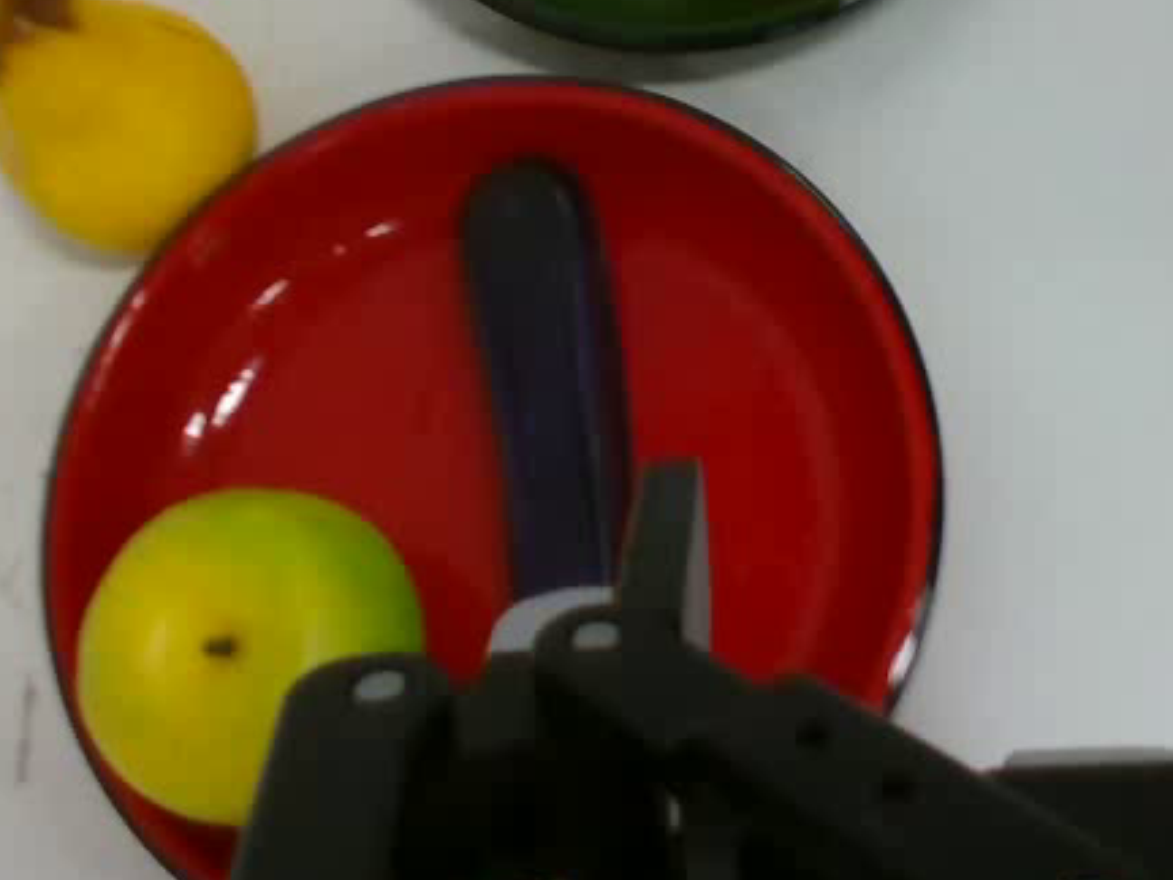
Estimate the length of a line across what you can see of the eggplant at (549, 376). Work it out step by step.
Physical span ≈ 3.8 cm
Edge pixels: (483, 387), (623, 365)
Span in pixels = √((623 − 483)² + (387 − 365)²) = 142 px
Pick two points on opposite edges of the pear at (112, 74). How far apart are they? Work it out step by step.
Physical span ≈ 6.7 cm
Edge pixels: (3, 174), (178, 15)
Span in pixels = √((178 − 3)² + (174 − 15)²) = 236 px
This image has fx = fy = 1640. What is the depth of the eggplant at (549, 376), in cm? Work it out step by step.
Depth = focal length × physical span / span in pixels = 1640 × 3.8 / 142 = 43.9 cm
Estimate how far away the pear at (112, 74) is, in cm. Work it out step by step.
Depth = focal length × physical span / span in pixels = 1640 × 6.7 / 236 = 46.6 cm
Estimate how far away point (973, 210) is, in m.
0.481
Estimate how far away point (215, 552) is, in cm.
40.1
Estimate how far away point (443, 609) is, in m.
0.454
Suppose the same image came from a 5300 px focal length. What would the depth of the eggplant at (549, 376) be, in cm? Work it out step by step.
Depth = focal length × physical span / span in pixels = 5300 × 3.8 / 142 = 141.8 cm
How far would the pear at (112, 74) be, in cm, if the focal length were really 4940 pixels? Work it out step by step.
Depth = focal length × physical span / span in pixels = 4940 × 6.7 / 236 = 140.2 cm
